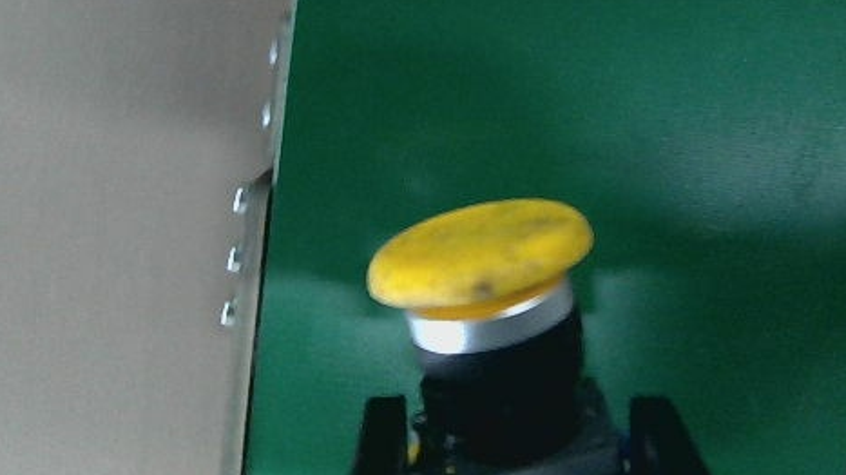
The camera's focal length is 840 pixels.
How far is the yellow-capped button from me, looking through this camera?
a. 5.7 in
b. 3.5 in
a. 5.7 in
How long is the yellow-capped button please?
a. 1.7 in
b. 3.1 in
a. 1.7 in
